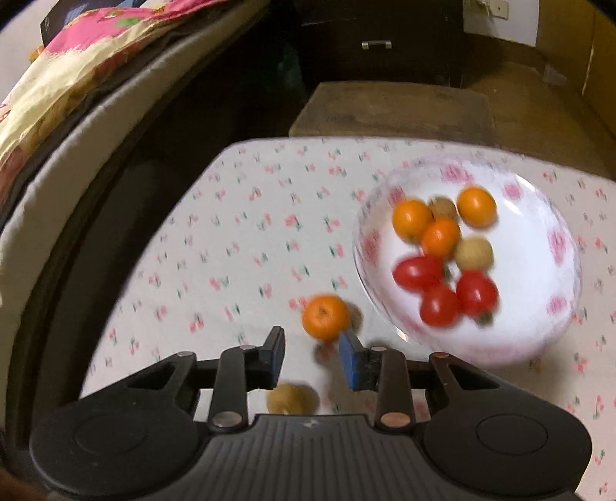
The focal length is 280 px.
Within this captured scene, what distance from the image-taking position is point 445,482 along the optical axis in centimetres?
3.6

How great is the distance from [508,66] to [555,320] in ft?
4.27

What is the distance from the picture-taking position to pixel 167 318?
244mm

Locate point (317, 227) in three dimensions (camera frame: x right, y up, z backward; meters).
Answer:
(0.005, 0.038, -0.265)

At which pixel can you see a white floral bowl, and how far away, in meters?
(539,216), 0.187 meters

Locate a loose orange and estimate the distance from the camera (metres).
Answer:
(325,317), 0.184 metres

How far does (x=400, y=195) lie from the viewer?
0.769ft

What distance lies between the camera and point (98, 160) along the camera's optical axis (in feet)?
0.86

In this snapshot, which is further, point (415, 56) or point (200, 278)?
point (415, 56)

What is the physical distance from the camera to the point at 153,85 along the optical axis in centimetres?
31.1

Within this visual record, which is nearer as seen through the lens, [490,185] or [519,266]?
[519,266]

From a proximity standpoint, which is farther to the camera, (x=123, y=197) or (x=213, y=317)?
(x=123, y=197)

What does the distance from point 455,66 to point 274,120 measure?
24.05 inches

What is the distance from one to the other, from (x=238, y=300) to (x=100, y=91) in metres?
0.34

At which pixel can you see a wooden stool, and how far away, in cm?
(393, 112), 33.4 cm

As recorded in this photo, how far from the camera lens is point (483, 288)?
0.16 m

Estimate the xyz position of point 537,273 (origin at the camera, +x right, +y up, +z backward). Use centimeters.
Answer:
(18.1, -0.4, -17.8)

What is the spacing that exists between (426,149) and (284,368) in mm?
260

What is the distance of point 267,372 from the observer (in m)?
0.10

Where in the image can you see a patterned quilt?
[77,66]

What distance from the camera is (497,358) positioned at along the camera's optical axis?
0.14 meters
